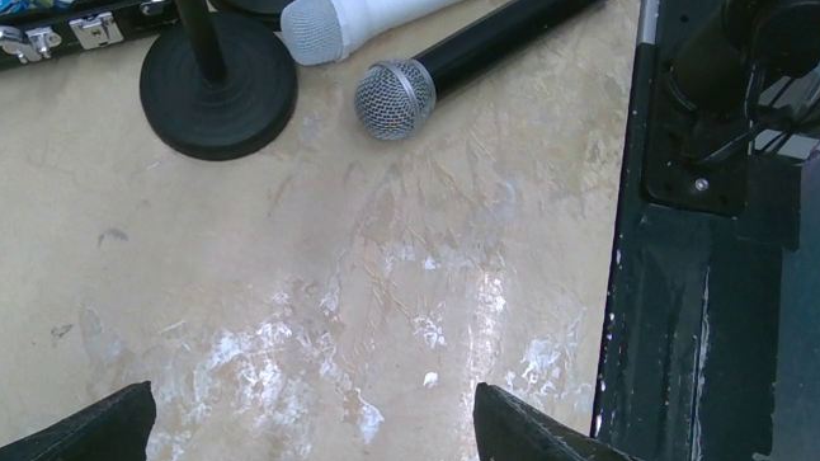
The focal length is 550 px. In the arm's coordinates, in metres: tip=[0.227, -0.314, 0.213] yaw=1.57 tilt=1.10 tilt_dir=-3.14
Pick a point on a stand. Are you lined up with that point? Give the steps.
Stand: pixel (220, 67)
Going straight down, the gripper lands at: (323, 427)
Error right in the picture ≈ -0.071 m
Error up in the picture ≈ 0.229 m
Picture right, in the arm's axes = (cos(yaw), sin(yaw)) = (cos(1.57), sin(1.57)) = (0.001, 1.000)
Picture up, in the arm's axes = (-sin(yaw), cos(yaw)) = (-1.000, 0.001)
Move = error right · picture right + error up · picture up = -0.071 · (0.001, 1.000) + 0.229 · (-1.000, 0.001) = (-0.229, -0.071) m
Target = tip + move = (0.227, -0.314) + (-0.229, -0.071) = (-0.002, -0.385) m
Distance to move = √((-0.229)² + (-0.071)²) = 0.240 m
Lined up (within 0.02 m)? 0.240 ≥ 0.02, so no
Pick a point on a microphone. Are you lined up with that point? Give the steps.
Microphone: pixel (403, 85)
Going straight down, the gripper lands at: (323, 427)
Error right in the picture ≈ 0.047 m
Error up in the picture ≈ 0.206 m
Picture right, in the arm's axes = (cos(yaw), sin(yaw)) = (cos(1.57), sin(1.57)) = (0.001, 1.000)
Picture up, in the arm's axes = (-sin(yaw), cos(yaw)) = (-1.000, 0.001)
Move = error right · picture right + error up · picture up = 0.047 · (0.001, 1.000) + 0.206 · (-1.000, 0.001) = (-0.206, 0.047) m
Target = tip + move = (0.227, -0.314) + (-0.206, 0.047) = (0.021, -0.267) m
Distance to move = √((-0.206)² + 0.047²) = 0.211 m
Lined up (within 0.02 m)? 0.211 ≥ 0.02, so no
